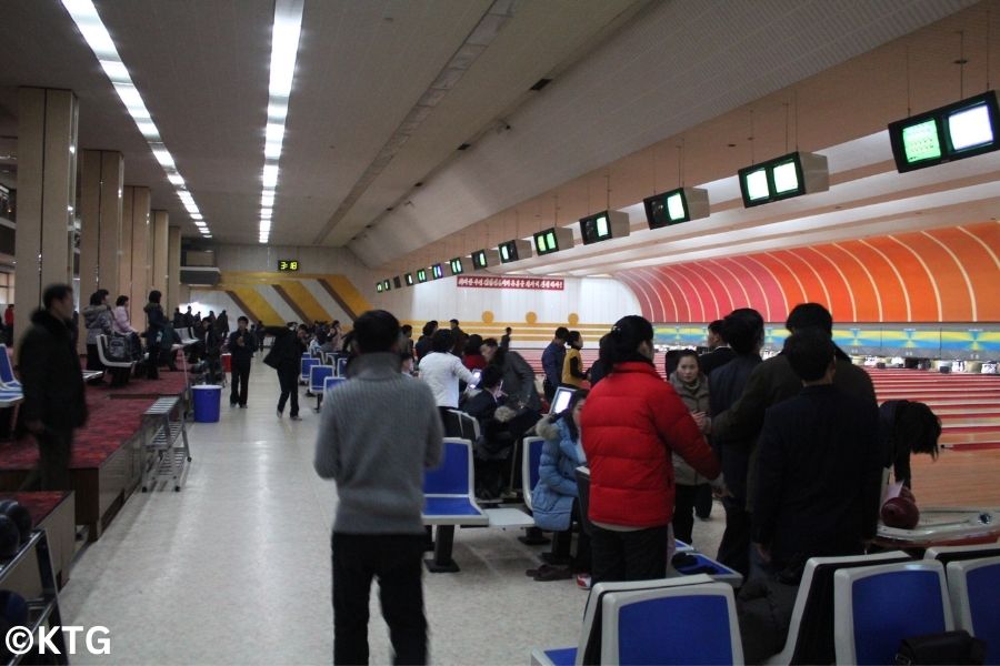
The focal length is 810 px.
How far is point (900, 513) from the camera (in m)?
4.004
